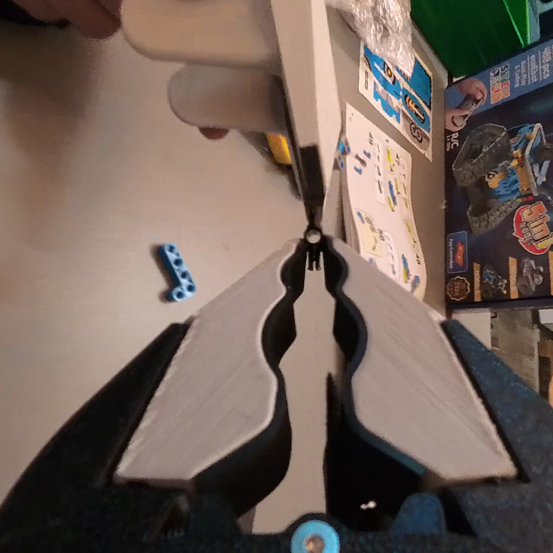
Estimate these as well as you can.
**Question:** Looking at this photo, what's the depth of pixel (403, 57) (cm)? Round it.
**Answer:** 40

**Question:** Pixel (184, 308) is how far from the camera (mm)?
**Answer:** 243

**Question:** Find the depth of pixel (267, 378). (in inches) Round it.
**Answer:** 3

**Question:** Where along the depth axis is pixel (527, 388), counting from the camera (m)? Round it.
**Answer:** 0.07

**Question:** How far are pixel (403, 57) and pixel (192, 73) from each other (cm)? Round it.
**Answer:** 31

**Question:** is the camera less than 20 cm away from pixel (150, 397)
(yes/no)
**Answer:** yes

